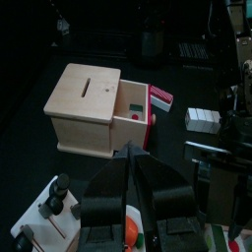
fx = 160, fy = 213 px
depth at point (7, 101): 54.0 centimeters.
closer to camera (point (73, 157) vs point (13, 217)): Point (13, 217).
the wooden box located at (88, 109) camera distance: 37.2 centimeters.
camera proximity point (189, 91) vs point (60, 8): Point (189, 91).
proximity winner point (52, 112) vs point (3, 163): Point (52, 112).
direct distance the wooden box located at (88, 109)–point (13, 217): 25.5 centimeters.
